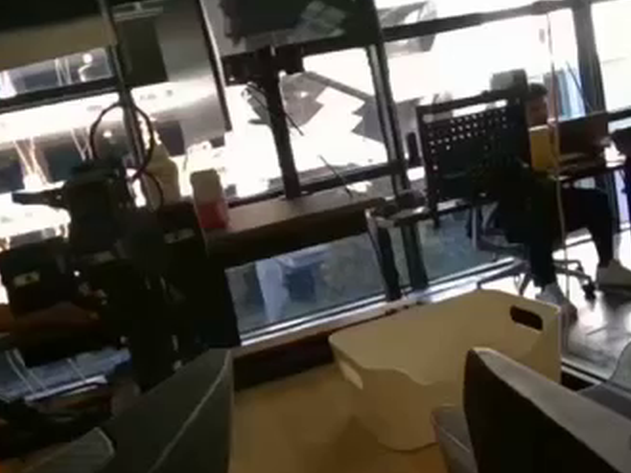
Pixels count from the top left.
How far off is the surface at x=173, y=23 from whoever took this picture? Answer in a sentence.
Measured from the camera, the surface at x=173, y=23 is 2.57 m away.
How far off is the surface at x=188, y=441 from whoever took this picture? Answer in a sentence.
Measured from the camera, the surface at x=188, y=441 is 0.07 m away.
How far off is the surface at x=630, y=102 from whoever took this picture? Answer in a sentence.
Measured from the camera, the surface at x=630, y=102 is 4.26 m away.
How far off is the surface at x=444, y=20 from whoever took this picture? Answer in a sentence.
Measured from the camera, the surface at x=444, y=20 is 3.78 m away.
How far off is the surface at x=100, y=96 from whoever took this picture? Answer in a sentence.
Measured from the camera, the surface at x=100, y=96 is 3.30 m away.
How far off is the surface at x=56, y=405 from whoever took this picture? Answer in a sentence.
Measured from the camera, the surface at x=56, y=405 is 0.76 m away.
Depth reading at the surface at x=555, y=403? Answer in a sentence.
Measured from the camera, the surface at x=555, y=403 is 0.08 m away.
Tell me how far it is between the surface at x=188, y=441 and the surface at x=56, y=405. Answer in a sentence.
The surface at x=56, y=405 lies at a distance from the surface at x=188, y=441 of about 0.78 m.
